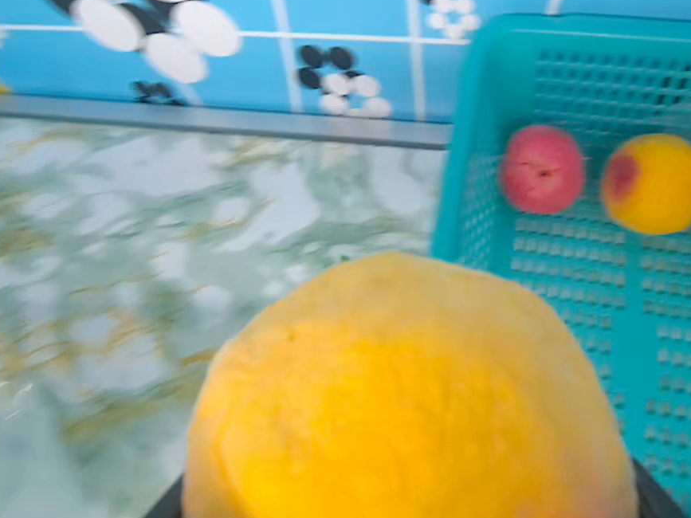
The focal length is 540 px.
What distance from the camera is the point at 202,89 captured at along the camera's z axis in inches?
19.27

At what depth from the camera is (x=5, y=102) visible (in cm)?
54.7

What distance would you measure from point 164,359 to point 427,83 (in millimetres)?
282

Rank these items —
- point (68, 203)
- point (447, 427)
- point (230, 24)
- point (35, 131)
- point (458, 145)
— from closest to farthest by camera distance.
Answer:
point (447, 427) → point (458, 145) → point (230, 24) → point (68, 203) → point (35, 131)

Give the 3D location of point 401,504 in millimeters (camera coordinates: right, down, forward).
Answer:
(7, 26, 64)

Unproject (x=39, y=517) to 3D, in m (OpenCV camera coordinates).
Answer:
(-0.191, 0.148, 0.379)

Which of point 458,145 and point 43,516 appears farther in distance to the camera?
point 43,516

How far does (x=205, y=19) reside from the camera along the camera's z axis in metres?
0.419

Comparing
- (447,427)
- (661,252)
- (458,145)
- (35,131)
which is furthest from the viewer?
(35,131)

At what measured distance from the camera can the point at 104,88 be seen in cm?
51.6

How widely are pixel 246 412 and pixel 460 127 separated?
0.924 ft

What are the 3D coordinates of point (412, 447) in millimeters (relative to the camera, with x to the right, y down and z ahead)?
(8, 20, 66)

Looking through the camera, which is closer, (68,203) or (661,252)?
(661,252)

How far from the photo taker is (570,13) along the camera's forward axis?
0.339m

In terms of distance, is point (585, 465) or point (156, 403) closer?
point (585, 465)

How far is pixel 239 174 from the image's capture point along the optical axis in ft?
1.524

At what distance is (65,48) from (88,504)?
0.349m

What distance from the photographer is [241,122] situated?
49.1 cm

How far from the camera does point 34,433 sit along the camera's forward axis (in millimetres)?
402

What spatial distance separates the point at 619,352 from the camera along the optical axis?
0.349m

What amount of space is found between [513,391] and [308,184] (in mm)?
392

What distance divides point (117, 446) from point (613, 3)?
431 mm

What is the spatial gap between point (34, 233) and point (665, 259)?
0.499 metres
